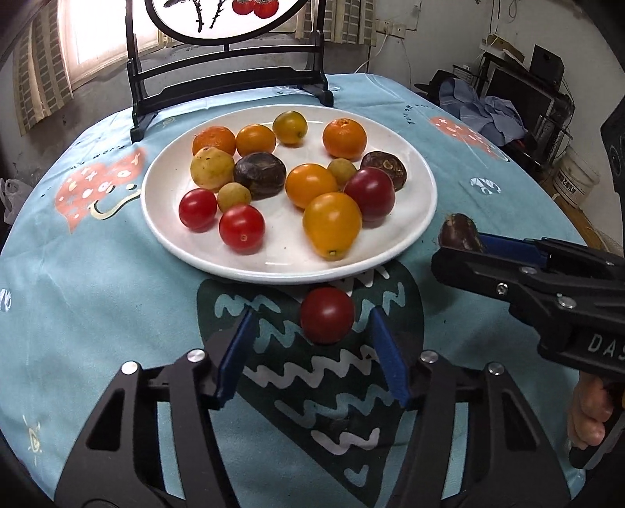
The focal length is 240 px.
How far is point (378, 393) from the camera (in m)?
0.112
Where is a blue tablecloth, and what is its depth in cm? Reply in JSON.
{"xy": [116, 312], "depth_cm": 12.1}
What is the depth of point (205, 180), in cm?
17.6
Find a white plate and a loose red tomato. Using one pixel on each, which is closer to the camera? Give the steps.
White plate: at (422, 218), depth ≈ 15.0 cm
Loose red tomato: at (327, 320), depth ≈ 11.7 cm
Depths: 11.7 < 15.0
Closer: loose red tomato
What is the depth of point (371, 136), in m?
0.251
